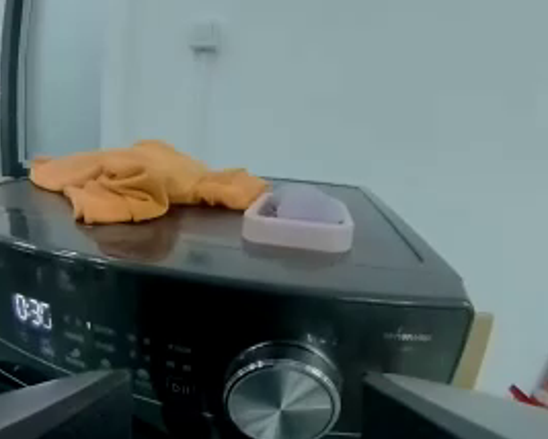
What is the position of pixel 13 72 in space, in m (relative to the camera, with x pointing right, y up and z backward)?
(-1.414, 0.828, -1.274)

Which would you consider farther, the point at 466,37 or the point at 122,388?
the point at 466,37

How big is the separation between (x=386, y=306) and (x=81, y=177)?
336mm

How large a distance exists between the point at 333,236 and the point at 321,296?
0.071m

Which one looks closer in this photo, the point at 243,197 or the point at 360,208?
the point at 243,197

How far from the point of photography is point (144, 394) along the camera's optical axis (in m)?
0.176

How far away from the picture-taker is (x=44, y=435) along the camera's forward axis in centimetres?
4.4

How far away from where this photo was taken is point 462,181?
2.698ft

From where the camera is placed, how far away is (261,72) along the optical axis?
85.0 cm

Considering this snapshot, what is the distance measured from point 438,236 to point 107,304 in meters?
0.912

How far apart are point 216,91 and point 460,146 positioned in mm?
720

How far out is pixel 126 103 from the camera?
0.930 metres

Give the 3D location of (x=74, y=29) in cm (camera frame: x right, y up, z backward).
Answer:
(-95.0, 94.2, -119.7)

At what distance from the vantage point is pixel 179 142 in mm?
936

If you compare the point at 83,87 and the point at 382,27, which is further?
the point at 83,87

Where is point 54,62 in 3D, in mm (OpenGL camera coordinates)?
(-1100, 815, -1256)

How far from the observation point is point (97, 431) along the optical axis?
61mm

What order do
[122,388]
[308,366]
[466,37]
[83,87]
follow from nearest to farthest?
[122,388] → [308,366] → [466,37] → [83,87]

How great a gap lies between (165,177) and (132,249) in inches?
3.60

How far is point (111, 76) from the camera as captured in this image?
908 mm

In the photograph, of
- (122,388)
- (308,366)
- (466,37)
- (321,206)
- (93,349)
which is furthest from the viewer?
(466,37)

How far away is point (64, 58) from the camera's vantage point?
1.241m

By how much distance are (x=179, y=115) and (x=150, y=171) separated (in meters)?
0.752
